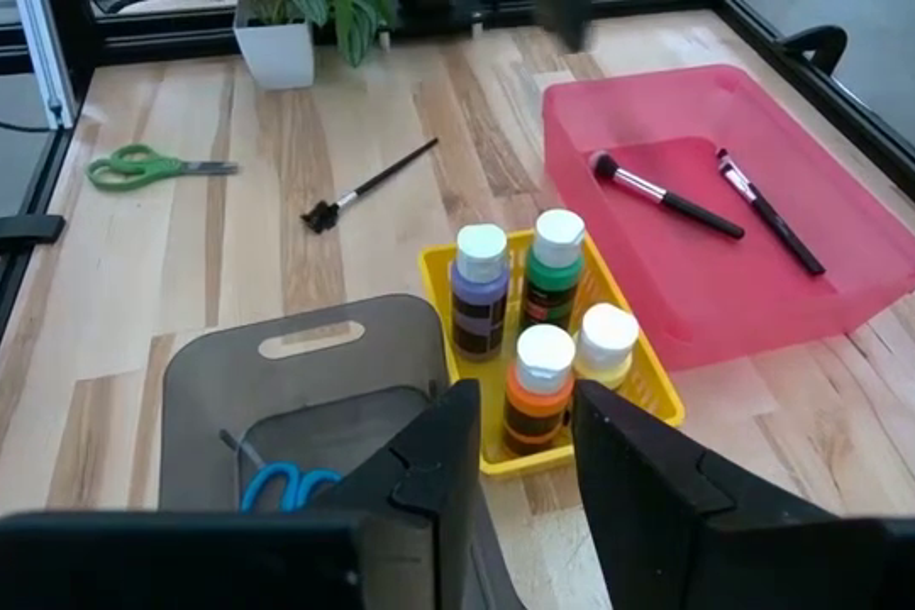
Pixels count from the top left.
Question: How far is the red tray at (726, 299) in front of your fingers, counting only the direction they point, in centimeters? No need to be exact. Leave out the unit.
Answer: 29

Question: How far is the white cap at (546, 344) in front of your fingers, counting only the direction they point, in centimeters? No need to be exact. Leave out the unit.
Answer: 14

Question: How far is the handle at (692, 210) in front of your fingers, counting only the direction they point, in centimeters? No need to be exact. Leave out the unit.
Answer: 35

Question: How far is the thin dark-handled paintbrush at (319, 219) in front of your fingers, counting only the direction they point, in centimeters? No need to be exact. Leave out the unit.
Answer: 34

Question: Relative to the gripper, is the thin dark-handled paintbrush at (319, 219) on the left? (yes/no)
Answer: Yes

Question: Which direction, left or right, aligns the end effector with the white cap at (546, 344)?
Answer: right

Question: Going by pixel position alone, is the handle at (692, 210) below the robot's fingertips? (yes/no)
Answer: No

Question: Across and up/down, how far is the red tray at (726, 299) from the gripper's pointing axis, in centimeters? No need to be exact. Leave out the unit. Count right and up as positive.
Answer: (17, -8)

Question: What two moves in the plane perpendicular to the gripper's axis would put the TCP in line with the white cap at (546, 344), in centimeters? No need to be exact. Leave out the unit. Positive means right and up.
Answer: (2, -5)

